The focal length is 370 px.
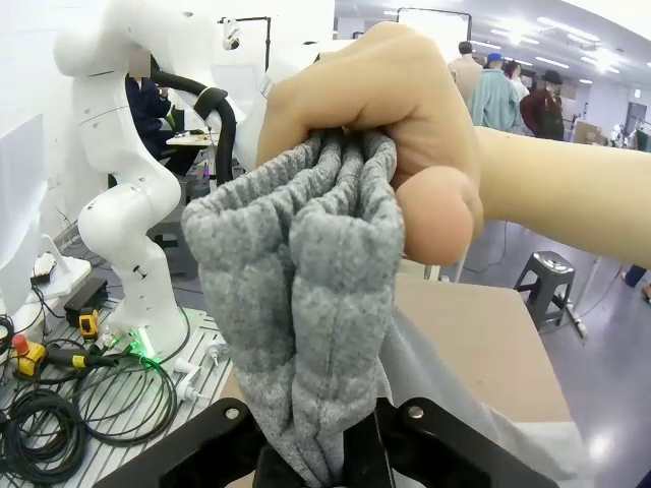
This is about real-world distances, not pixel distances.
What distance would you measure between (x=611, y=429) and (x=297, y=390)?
2056 millimetres

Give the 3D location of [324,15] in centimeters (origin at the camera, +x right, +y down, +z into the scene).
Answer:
(-1.1, -256.0, 338.0)

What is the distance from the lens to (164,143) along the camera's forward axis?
8.792 feet

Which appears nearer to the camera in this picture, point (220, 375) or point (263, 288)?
point (263, 288)

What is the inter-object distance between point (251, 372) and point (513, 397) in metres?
0.61

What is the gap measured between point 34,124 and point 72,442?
33.49 inches

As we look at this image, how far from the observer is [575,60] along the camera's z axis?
4.18 m

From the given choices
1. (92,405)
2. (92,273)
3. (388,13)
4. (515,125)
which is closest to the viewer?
(92,405)

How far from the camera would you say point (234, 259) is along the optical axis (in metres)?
0.07

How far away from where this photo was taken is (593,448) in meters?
1.21

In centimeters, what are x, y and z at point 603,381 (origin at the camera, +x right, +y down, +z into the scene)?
(157.6, 72.3, 157.7)

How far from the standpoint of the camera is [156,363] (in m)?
0.72

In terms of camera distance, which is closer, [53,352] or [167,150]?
[53,352]

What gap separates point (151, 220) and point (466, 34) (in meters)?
4.44

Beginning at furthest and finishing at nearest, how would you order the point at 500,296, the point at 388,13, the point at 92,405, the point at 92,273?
the point at 388,13, the point at 92,273, the point at 500,296, the point at 92,405

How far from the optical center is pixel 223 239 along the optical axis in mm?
69

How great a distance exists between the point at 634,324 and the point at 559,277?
1.00 meters

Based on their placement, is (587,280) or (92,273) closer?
(92,273)

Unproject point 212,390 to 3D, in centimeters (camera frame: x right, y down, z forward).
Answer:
(-23.6, 28.3, 70.5)

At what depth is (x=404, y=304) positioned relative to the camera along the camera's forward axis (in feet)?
2.52

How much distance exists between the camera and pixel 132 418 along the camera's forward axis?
0.61 meters

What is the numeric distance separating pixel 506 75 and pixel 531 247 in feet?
6.37

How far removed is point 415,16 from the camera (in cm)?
379.9
